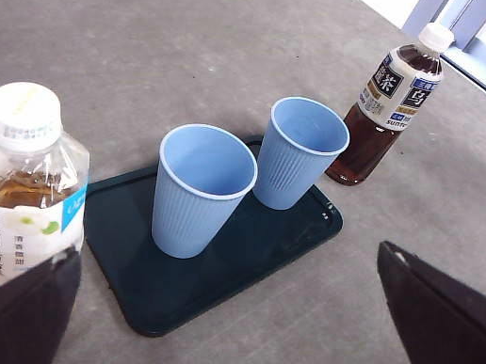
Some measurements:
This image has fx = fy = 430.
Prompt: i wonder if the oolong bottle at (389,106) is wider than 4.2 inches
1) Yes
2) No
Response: 2

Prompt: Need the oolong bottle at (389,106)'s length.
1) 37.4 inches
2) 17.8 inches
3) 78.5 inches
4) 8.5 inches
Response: 4

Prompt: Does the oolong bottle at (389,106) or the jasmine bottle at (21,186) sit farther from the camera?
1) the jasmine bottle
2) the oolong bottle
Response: 2

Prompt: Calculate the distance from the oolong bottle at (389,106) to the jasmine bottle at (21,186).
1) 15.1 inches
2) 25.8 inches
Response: 1

